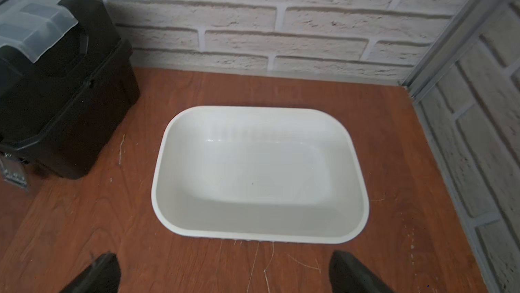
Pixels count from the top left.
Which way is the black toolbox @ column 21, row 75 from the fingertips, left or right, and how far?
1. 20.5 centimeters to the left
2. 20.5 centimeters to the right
1. 20.5 centimeters to the left
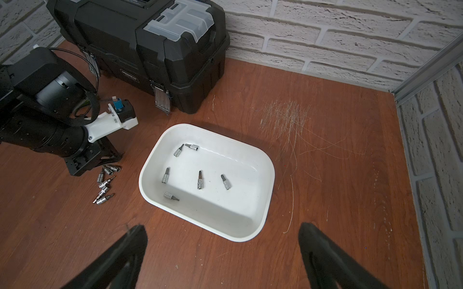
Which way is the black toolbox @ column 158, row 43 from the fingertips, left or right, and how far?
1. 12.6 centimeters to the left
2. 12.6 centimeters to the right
1. 12.6 centimeters to the left
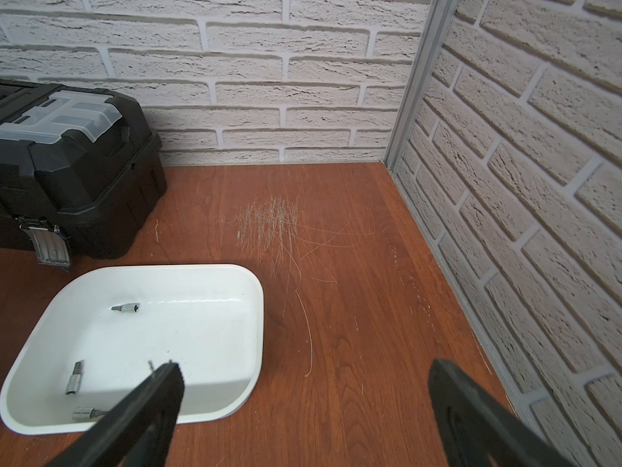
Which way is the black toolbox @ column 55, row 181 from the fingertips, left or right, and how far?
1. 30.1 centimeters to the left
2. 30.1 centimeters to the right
1. 30.1 centimeters to the left
